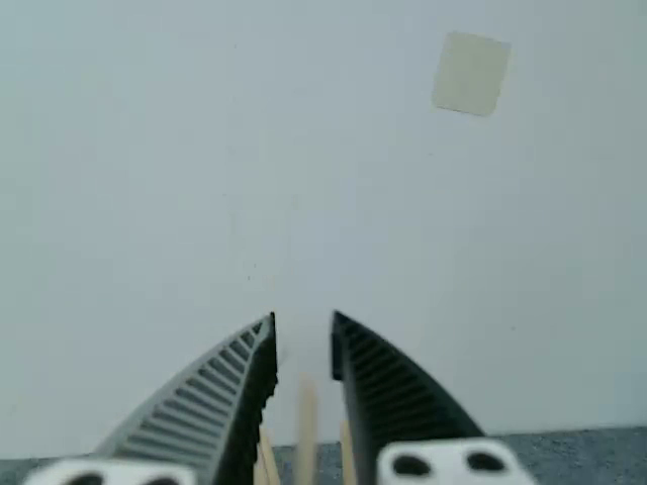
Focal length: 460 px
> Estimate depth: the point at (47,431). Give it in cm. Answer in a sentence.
It's about 40.5 cm away.
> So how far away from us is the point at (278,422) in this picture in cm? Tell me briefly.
44.9 cm, roughly.
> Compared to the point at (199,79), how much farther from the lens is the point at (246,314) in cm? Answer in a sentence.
Depth difference is 7.4 cm.
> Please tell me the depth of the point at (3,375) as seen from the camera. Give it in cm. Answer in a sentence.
It's 37.7 cm away.
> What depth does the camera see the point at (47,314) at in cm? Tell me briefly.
36.4 cm, roughly.
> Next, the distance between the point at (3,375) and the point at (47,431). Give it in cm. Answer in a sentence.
It's about 6.8 cm.
